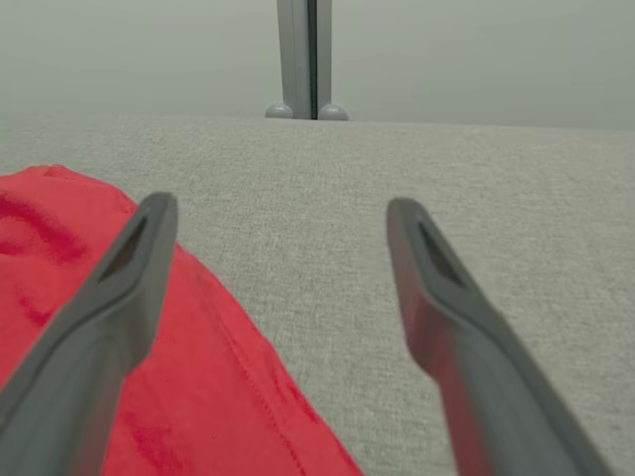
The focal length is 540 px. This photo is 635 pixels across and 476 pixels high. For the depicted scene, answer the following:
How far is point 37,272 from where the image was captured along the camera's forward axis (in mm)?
223

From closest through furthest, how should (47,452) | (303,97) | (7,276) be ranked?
(47,452) < (7,276) < (303,97)

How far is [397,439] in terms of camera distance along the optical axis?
189 millimetres

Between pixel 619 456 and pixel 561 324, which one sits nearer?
pixel 619 456

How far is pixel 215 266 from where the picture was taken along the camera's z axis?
253 millimetres

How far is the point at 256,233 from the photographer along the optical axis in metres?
0.273

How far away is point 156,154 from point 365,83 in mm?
372

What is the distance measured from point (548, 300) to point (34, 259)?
0.224 metres

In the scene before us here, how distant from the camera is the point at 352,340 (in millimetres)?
221

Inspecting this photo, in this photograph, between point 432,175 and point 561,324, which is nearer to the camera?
point 561,324

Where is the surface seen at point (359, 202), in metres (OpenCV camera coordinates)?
(0.022, -0.020, 0.297)

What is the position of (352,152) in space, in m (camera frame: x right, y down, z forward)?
(0.022, -0.057, 0.349)

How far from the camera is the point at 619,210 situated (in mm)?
292

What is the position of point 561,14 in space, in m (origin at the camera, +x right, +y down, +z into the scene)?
(0.264, -0.242, 0.568)

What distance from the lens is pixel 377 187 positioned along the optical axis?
30.8cm

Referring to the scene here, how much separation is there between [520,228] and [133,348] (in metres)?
0.236

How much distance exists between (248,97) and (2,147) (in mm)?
365

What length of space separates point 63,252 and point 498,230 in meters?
0.208

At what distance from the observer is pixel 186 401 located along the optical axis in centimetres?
18.9

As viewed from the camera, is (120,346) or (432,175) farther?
(432,175)

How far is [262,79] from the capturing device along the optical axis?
0.662 metres

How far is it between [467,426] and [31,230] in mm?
226

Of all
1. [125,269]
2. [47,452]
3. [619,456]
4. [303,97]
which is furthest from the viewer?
[303,97]
